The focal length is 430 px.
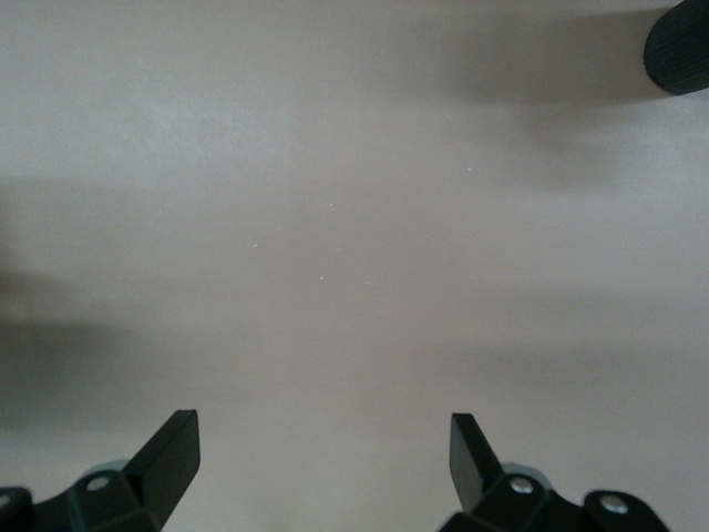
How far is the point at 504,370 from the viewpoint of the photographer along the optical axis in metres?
0.565

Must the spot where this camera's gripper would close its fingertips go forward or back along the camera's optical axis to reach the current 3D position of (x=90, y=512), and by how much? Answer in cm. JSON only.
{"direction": "back", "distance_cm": 6.8}

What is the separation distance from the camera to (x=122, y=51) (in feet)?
1.717

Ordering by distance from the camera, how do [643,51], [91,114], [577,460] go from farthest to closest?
1. [577,460]
2. [91,114]
3. [643,51]

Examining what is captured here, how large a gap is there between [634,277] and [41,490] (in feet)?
2.929

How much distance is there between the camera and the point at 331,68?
0.512 meters

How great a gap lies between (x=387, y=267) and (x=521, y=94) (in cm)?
26.1

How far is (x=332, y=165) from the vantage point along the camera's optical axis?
20.94 inches

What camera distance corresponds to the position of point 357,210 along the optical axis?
54.0 cm

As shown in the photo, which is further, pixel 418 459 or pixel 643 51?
pixel 418 459

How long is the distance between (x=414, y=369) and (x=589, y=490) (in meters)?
0.300

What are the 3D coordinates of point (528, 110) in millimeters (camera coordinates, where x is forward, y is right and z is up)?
(506, 204, 187)

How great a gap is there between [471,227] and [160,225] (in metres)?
0.401

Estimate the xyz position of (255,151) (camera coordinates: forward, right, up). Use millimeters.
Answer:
(535, -127, 145)

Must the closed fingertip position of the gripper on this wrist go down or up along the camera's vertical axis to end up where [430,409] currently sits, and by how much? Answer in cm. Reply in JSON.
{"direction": "down", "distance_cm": 13.3}

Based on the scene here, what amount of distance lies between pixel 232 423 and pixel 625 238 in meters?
0.575

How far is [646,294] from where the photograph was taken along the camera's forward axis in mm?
536

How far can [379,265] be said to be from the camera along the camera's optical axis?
21.67 inches

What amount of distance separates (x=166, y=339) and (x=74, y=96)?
333 millimetres

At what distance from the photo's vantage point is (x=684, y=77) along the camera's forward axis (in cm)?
44.2

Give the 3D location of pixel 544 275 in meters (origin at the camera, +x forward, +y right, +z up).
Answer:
(0.540, 0.236, -0.010)

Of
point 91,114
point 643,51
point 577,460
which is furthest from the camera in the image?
point 577,460

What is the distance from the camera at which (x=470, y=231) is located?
53.6cm

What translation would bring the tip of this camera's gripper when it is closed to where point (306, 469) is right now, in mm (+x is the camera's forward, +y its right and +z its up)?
(446, -62, -228)

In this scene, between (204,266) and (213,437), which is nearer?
(204,266)

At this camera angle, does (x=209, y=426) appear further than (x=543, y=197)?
Yes

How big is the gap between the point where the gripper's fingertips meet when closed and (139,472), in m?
0.069
